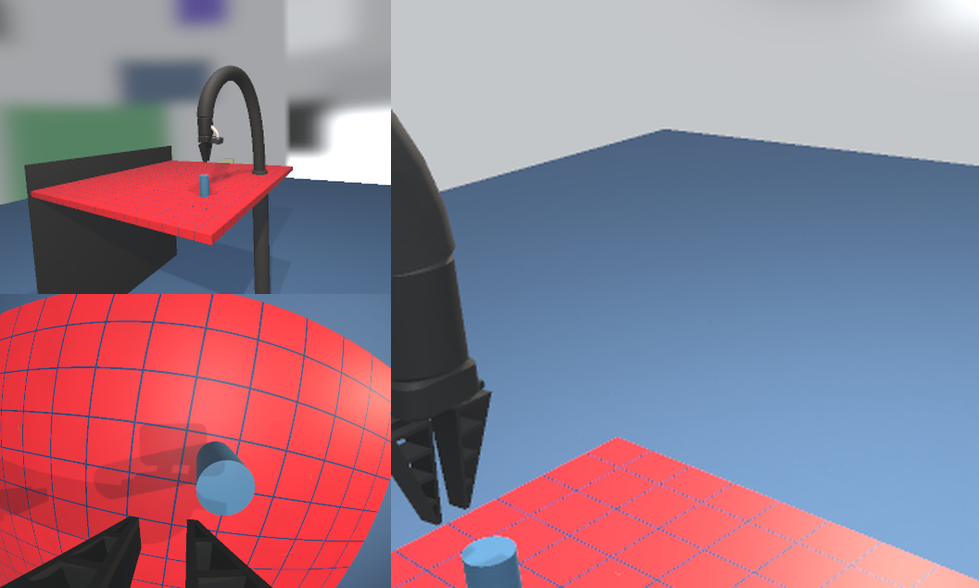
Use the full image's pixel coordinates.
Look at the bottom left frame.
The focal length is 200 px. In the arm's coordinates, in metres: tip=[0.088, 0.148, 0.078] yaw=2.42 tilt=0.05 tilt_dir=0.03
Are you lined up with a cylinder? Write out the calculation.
Cylinder: pixel (222, 479)
Where the gripper would land: (182, 461)
Offset right in the picture ≈ 0.031 m
Offset up in the picture ≈ 0.010 m, ignoring height (the point only appears below the landing spot because of the viewpoint)
Picture right, in the arm's axes = (cos(yaw), sin(yaw)) = (cos(2.42), sin(2.42)) = (-0.751, 0.661)
Picture up, in the arm's axes = (-sin(yaw), cos(yaw)) = (-0.661, -0.751)
Move = offset right × picture right + offset up × picture up = 0.031 × (-0.751, 0.661) + 0.010 × (-0.661, -0.751) = (-0.030, 0.013) m
New position = tip + move = (0.088, 0.148) + (-0.030, 0.013) = (0.058, 0.161) m
Length of the move = √((-0.030)² + 0.013²) = 0.033 m
Lined up (within 0.02 m)? 0.033 ≥ 0.02, so no
